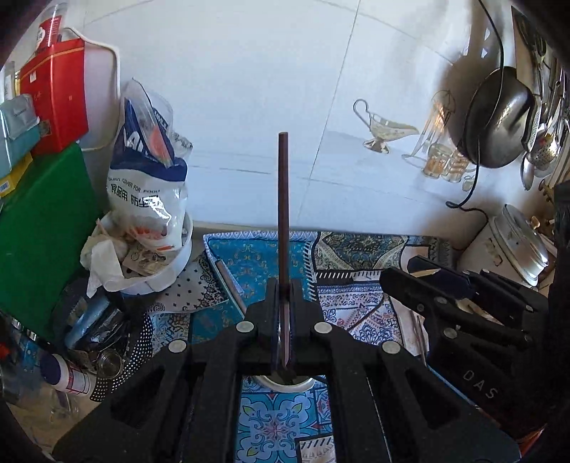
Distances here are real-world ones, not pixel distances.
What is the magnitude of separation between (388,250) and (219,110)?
18.70 inches

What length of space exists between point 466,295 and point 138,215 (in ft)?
1.169

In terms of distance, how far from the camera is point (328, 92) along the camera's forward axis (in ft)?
0.863

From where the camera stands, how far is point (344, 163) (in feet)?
1.149

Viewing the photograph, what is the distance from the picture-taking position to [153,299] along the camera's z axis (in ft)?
0.941

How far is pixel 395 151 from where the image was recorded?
331mm

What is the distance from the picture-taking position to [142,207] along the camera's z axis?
0.239 metres

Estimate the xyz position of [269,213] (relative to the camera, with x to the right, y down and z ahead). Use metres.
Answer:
(-0.031, -0.031, 0.419)

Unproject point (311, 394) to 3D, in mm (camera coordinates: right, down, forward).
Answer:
(41, 259, 270)

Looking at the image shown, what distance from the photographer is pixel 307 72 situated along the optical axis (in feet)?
0.795

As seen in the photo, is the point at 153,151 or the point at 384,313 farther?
the point at 384,313

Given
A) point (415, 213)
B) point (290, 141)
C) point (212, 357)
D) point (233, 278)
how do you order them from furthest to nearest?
point (415, 213), point (233, 278), point (290, 141), point (212, 357)

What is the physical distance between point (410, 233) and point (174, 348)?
0.549 m

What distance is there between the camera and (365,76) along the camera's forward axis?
0.242 metres

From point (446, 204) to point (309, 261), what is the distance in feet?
1.191

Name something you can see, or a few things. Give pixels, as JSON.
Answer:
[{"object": "brown chopstick", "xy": [283, 221]}]

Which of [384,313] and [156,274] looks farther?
[384,313]

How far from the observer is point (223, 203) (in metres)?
0.397
